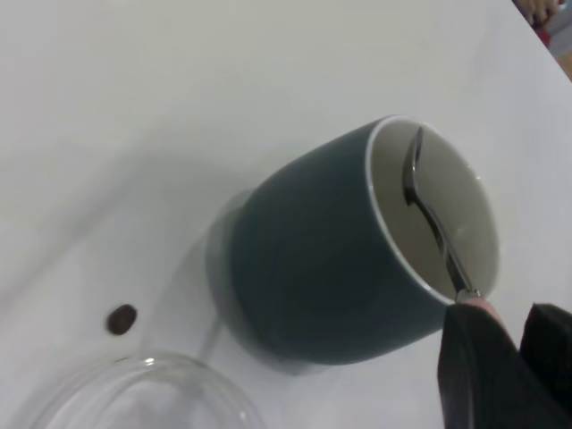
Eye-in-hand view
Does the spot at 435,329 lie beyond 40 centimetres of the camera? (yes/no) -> No
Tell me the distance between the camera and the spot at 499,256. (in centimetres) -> 23
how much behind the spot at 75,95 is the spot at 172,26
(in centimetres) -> 5
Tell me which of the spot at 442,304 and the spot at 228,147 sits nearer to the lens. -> spot at 442,304
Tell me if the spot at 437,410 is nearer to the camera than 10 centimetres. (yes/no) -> No
